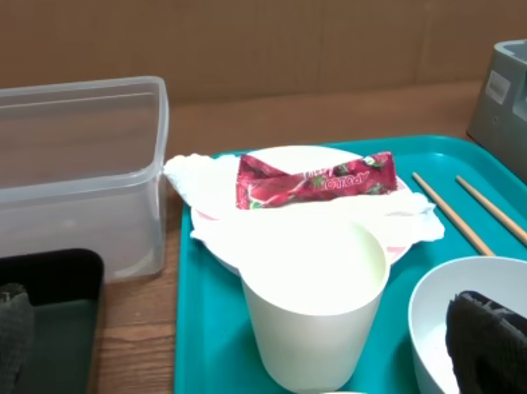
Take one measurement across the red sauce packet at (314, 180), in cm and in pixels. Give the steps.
Physical span ~ 13.3 cm
Endpoints: (236, 182), (396, 179)
Span in pixels = sqrt((396 - 236)**2 + (182 - 179)**2) = 160 px
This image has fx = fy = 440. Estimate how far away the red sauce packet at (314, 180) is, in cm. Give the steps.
Depth = focal length * physical span / span in pixels = 440 * 13.3 / 160 = 36.6 cm
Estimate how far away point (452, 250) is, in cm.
33.3
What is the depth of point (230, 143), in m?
0.512
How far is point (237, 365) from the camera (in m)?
0.261
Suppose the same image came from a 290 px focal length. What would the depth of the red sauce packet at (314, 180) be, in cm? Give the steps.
Depth = focal length * physical span / span in pixels = 290 * 13.3 / 160 = 24.1 cm
